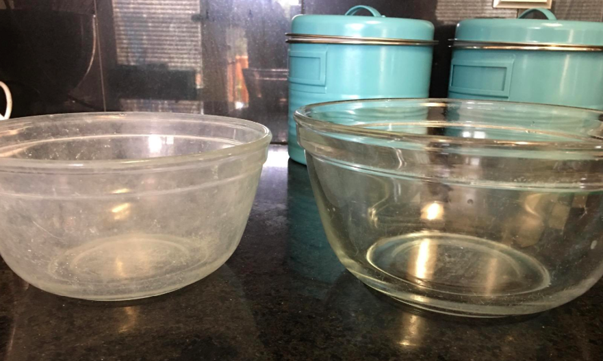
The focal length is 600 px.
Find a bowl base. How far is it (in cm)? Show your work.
Location: (456, 274)
Endpoints: (355, 272), (548, 285)
Size in pixels = √((548 − 355)² + (285 − 272)²) = 193 px
Physical size ≈ 13.1 cm
Distance = focal length × physical size / size in pixels = 600 × 13.1 / 193 = 40.7 cm
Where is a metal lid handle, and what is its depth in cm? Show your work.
Location: (539, 9)
Endpoints: (522, 14), (553, 14)
Size in pixels = 553 − 522 = 31 px
Physical size ≈ 3.2 cm
Distance = focal length × physical size / size in pixels = 600 × 3.2 / 31 = 61.9 cm
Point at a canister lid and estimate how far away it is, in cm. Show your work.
Location: (361, 27)
Endpoints: (291, 24), (432, 29)
Size in pixels = √((432 − 291)² + (29 − 24)²) = 141 px
Physical size ≈ 14.3 cm
Distance = focal length × physical size / size in pixels = 600 × 14.3 / 141 = 60.9 cm
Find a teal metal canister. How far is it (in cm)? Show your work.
Location: (355, 60)
Endpoints: (289, 78), (433, 41)
Size in pixels = √((433 − 289)² + (78 − 41)²) = 149 px
Physical size ≈ 15.3 cm
Distance = focal length × physical size / size in pixels = 600 × 15.3 / 149 = 61.6 cm
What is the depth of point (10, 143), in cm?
46.8
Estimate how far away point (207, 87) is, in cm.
75.9
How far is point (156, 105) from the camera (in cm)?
76.6
